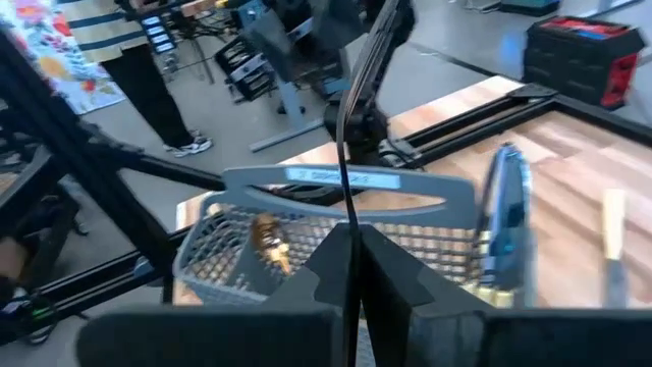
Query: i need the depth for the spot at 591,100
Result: About 61.5 inches.
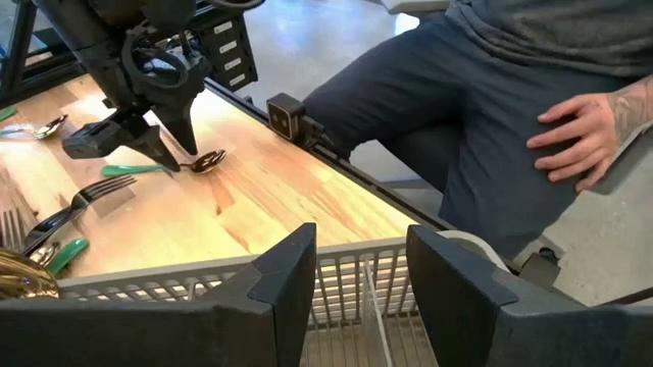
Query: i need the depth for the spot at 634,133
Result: About 21.1 inches.
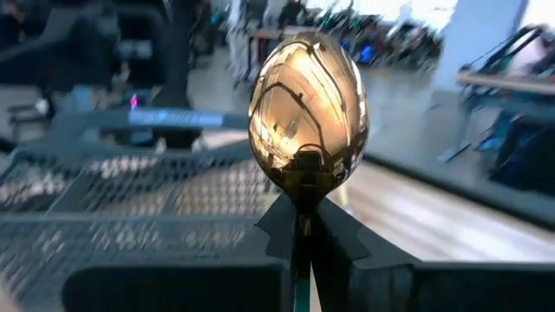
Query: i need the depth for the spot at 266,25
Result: About 151.1 inches.
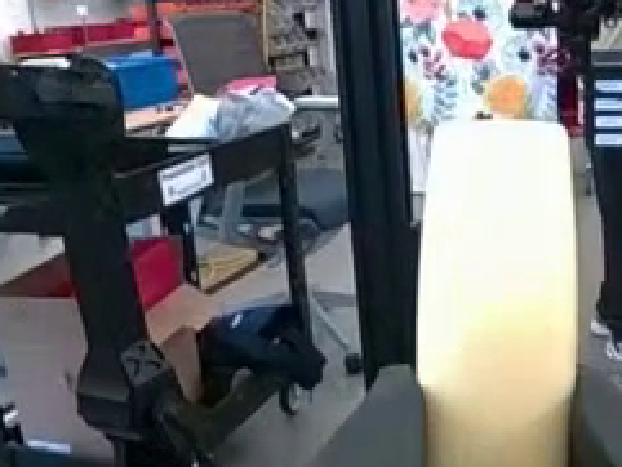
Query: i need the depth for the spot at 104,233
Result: About 26.8 inches.
